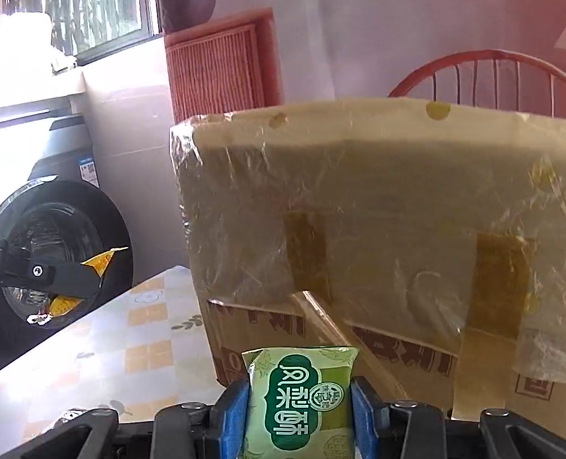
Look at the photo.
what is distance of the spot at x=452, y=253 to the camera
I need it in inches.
The camera is 7.2 in from the spot at x=452, y=253.
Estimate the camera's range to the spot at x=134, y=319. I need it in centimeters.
51.2 cm.
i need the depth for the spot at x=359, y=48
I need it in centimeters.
It's about 57.2 cm away.
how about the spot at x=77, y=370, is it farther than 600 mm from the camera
no
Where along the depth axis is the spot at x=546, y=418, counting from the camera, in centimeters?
I'd say 17.1 cm.
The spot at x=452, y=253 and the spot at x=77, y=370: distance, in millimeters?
Straight line: 408 mm.
